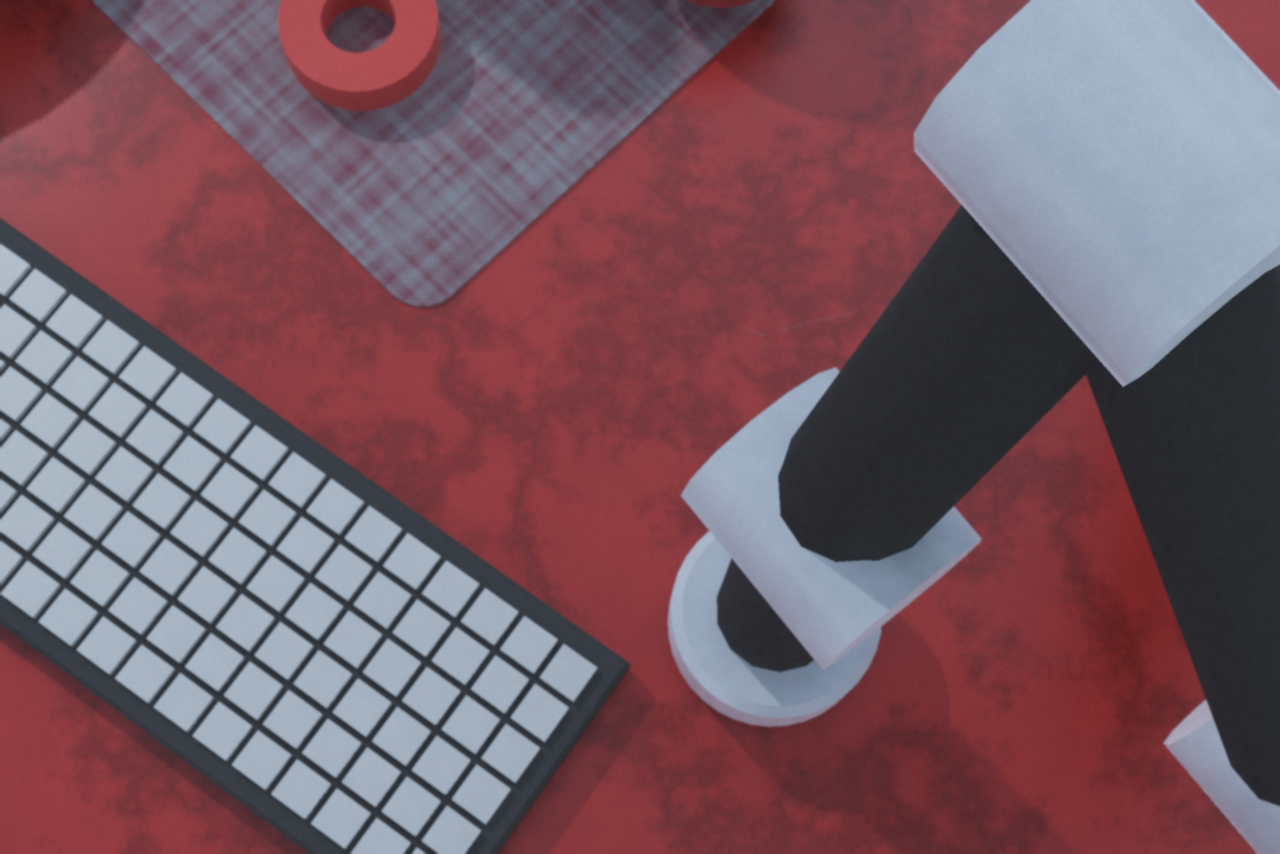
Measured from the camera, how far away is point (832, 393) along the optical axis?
0.507 metres

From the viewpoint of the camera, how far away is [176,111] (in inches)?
31.96

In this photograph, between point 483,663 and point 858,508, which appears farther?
point 483,663

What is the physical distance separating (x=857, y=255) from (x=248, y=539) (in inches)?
10.99

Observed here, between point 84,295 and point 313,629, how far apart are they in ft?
0.558

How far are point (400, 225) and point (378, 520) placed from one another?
132mm

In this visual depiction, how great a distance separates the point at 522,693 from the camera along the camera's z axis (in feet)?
2.413

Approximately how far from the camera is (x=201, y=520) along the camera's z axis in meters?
0.747

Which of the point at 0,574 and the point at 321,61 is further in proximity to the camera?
the point at 321,61

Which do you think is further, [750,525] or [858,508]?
[750,525]

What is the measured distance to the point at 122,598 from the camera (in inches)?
29.04

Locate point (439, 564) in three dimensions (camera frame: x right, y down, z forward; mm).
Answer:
(-79, 54, 748)

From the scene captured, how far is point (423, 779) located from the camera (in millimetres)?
726

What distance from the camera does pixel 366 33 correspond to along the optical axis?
0.823 metres

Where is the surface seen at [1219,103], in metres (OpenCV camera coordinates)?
(0.112, -0.062, 0.365)

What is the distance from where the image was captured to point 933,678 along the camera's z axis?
2.481 feet

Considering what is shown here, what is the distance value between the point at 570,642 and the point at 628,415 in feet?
0.329
